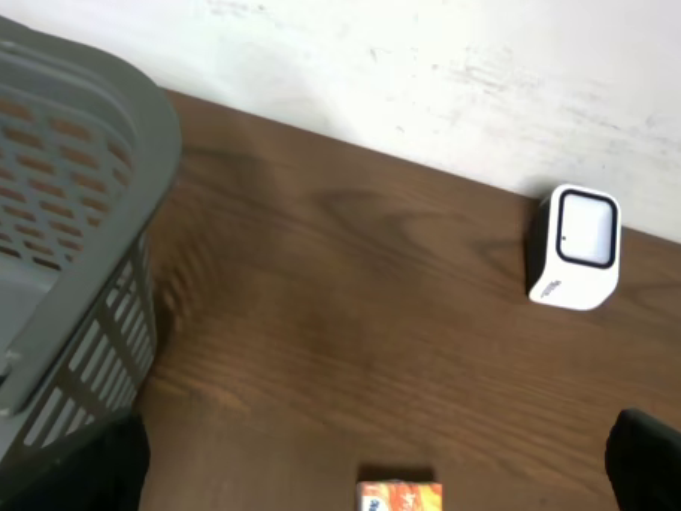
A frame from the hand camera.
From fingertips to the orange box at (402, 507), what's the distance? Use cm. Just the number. 35.2
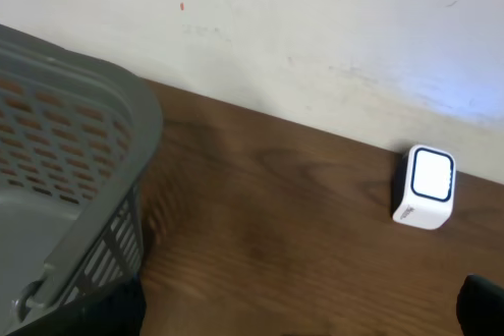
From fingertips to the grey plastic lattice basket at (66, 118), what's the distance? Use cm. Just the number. 33.7
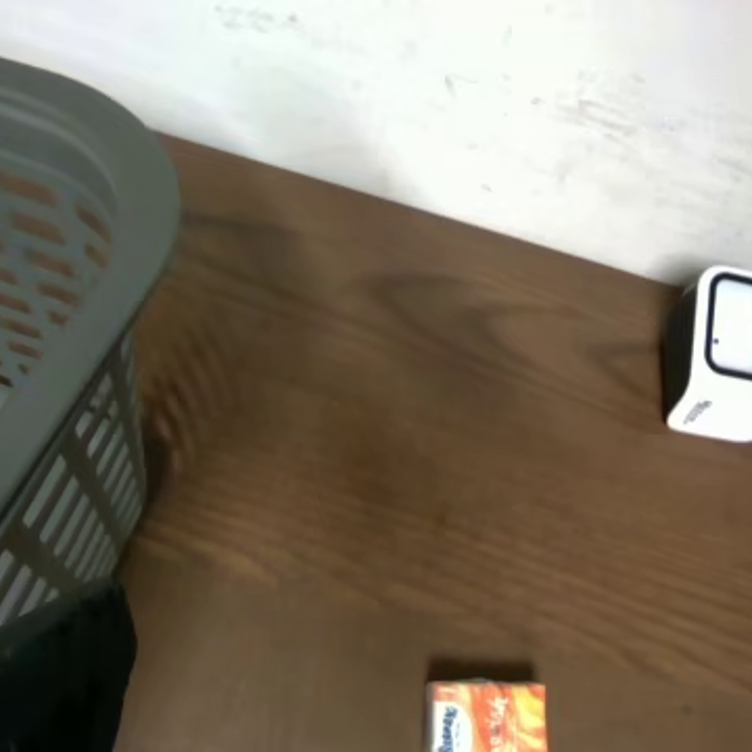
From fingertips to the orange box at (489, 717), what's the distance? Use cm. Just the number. 35.4
